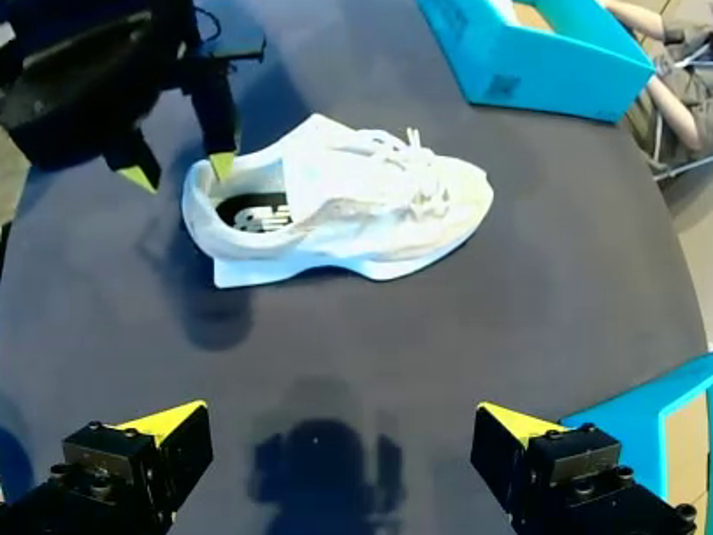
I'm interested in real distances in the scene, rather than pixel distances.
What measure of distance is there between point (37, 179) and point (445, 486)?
24.57 inches

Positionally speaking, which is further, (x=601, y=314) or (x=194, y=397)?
(x=601, y=314)

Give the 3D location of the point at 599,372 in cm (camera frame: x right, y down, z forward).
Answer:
(27.5, 11.6, 34.0)

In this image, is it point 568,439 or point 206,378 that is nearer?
point 568,439

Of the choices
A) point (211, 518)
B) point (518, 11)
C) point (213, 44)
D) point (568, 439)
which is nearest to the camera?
point (568, 439)

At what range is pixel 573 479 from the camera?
6.6 cm

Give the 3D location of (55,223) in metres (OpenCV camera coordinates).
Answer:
(-0.372, -0.057, 0.345)

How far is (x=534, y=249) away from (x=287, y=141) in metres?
0.288

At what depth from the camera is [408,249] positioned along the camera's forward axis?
1.062 feet

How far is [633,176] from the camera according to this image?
0.456 m

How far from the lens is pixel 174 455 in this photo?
8.5 cm

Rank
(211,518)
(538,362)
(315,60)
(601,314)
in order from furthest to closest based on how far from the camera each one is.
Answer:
(315,60)
(601,314)
(538,362)
(211,518)

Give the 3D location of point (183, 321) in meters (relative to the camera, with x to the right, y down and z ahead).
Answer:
(-0.165, 0.052, 0.324)

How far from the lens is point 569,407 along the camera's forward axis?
0.324 m

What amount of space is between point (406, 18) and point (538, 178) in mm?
361

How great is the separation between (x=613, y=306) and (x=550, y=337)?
0.113m

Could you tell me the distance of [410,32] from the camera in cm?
51.3

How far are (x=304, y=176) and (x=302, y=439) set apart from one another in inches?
8.72

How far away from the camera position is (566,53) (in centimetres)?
36.0

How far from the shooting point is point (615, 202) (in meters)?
0.429

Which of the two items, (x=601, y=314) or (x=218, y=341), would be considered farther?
(x=601, y=314)

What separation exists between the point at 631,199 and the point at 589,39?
12.47 inches

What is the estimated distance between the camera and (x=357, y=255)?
1.029ft
